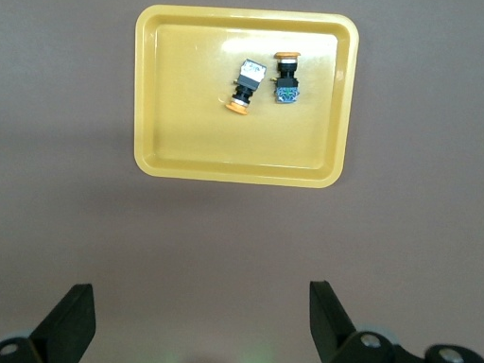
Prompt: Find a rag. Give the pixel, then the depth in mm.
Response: This photo doesn't show any rag.

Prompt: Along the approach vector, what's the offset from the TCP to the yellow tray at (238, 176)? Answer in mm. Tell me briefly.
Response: 424mm more.

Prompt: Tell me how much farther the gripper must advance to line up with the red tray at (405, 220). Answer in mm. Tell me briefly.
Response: There isn't a red tray in this view.

